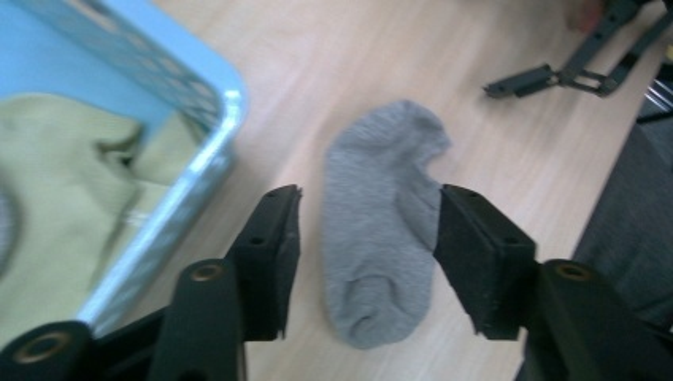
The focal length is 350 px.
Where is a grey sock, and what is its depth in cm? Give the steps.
Location: (381, 192)
Edges: (363, 348), (393, 104)
Span in the image = sqrt((393 - 363)^2 + (348 - 104)^2) = 246 px
Physical span: about 14.5 cm
Depth = focal length * physical span / span in the image = 350 * 14.5 / 246 = 20.6 cm
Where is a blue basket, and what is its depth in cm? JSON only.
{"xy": [157, 64], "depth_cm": 14.0}
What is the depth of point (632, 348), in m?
0.05
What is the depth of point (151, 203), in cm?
16.1
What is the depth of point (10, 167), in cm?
17.0
